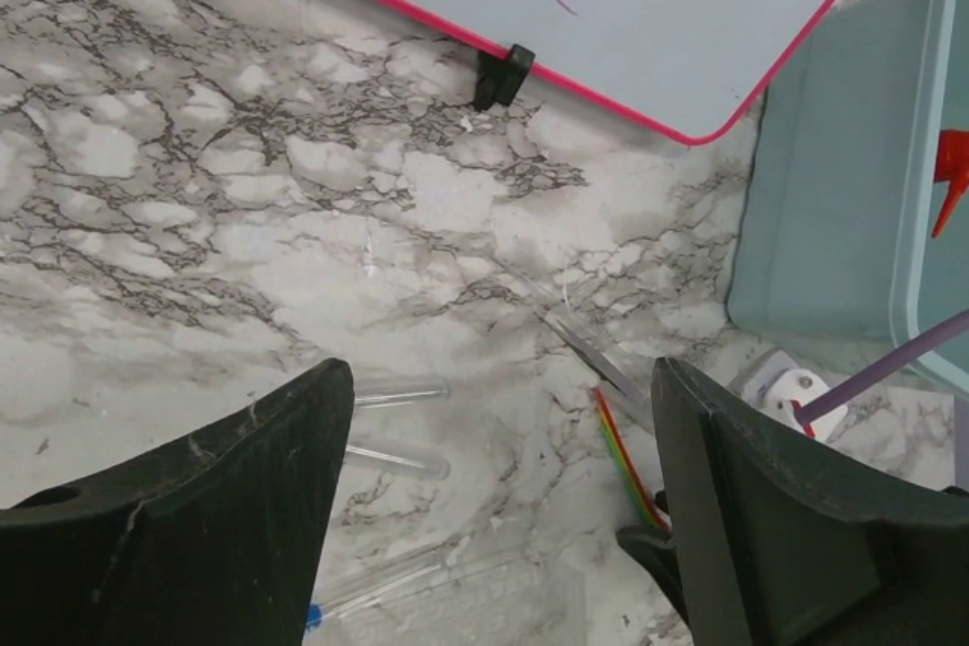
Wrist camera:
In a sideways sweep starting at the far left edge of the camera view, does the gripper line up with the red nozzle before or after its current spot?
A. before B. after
B

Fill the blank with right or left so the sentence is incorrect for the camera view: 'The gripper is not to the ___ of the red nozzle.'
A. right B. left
B

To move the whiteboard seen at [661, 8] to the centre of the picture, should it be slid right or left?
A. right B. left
B

